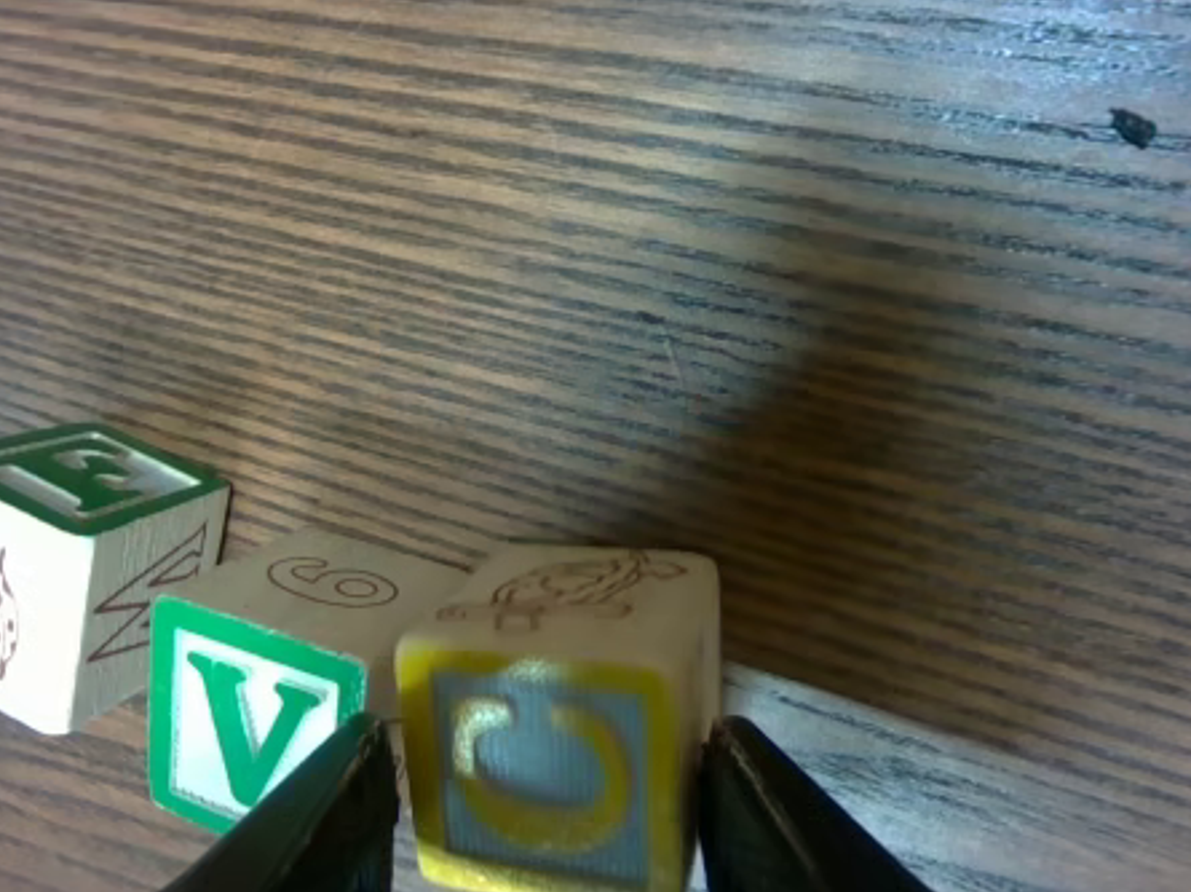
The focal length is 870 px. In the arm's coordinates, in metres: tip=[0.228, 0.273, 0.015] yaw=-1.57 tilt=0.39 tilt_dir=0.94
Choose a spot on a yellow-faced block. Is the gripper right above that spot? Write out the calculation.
Yellow-faced block: pixel (560, 665)
Where the gripper would land: (541, 762)
Error right in the image ≈ 0.004 m
Error up in the image ≈ 0.016 m
Image right, in the arm's axes = (cos(yaw), sin(yaw)) = (cos(-1.57), sin(-1.57)) = (0.001, -1.000)
Image up, in the arm's axes = (-sin(yaw), cos(yaw)) = (1.000, 0.001)
Move = error right · image right + error up · image up = 0.004 · (0.001, -1.000) + 0.016 · (1.000, 0.001) = (0.016, -0.004) m
New position = tip + move = (0.228, 0.273) + (0.016, -0.004) = (0.244, 0.269) m
Length of the move = √(0.016² + (-0.004)²) = 0.016 m
Lined up (within 0.02 m)? 0.016 < 0.02, so yes
